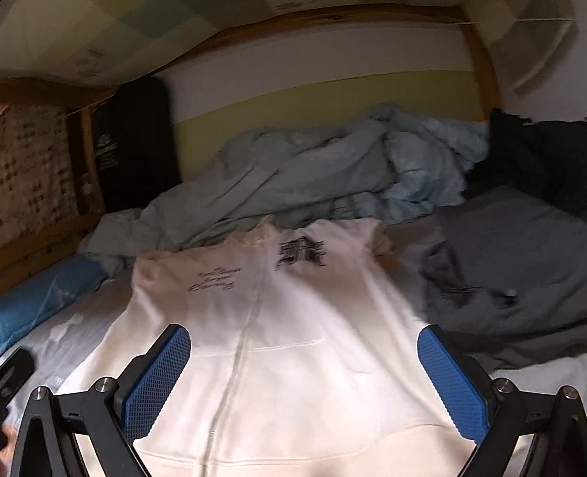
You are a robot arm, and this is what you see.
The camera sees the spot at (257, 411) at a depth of 241 mm.
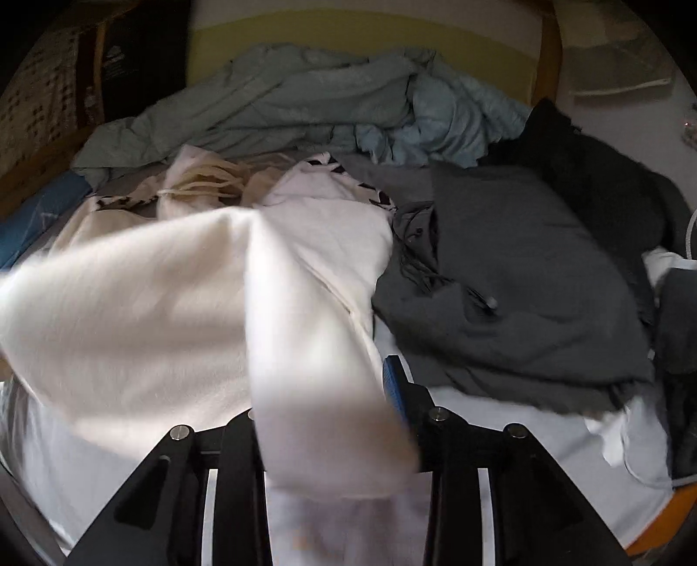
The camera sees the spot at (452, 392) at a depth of 207 mm.
